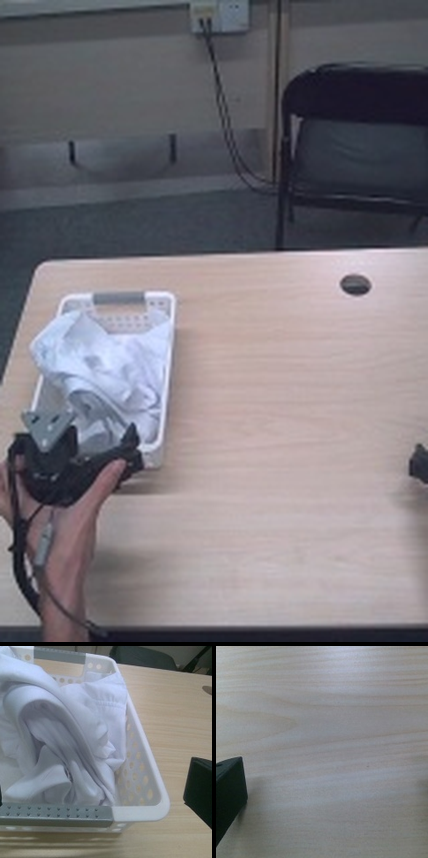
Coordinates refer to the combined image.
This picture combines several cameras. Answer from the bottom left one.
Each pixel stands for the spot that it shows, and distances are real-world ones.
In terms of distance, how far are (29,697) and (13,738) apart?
9.3cm

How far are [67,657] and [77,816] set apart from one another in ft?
0.844

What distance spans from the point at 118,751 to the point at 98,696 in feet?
0.240

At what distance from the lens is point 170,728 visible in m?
0.355

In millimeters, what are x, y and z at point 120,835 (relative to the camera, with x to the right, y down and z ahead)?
(14, 86, 202)

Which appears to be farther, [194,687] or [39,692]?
[194,687]

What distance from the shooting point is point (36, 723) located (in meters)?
0.147

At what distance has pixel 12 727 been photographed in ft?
0.616

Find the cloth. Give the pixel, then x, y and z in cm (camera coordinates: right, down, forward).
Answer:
(63,739), at (-3.5, -1.0, 15.4)

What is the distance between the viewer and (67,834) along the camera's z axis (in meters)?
0.186

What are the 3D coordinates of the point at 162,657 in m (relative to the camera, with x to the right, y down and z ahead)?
(0.350, -0.591, 1.274)

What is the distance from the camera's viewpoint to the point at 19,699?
0.126 metres

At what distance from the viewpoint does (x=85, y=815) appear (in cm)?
12.6

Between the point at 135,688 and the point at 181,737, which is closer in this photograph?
the point at 181,737

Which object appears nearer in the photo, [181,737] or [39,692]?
[39,692]

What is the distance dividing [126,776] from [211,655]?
5.548ft

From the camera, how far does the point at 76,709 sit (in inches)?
5.79

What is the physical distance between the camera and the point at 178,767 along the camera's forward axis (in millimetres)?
294

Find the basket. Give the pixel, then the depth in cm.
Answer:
(144, 783), 18.0 cm
